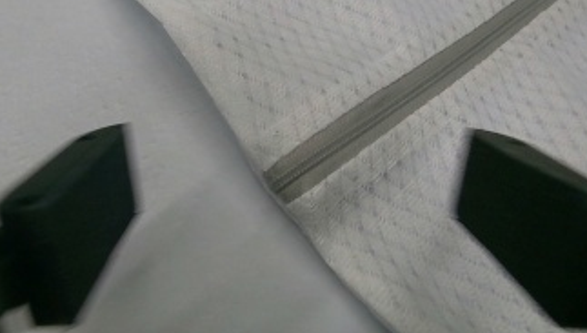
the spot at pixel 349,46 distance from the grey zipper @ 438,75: 3.5 centimetres.
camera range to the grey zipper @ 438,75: 15.2 centimetres.
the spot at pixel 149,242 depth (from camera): 11.6 centimetres.
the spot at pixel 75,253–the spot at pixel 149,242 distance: 4.4 centimetres.
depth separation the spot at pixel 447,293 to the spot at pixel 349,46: 3.1 centimetres.
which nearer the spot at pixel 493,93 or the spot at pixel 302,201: The spot at pixel 302,201.
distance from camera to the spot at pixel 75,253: 7.2 centimetres.
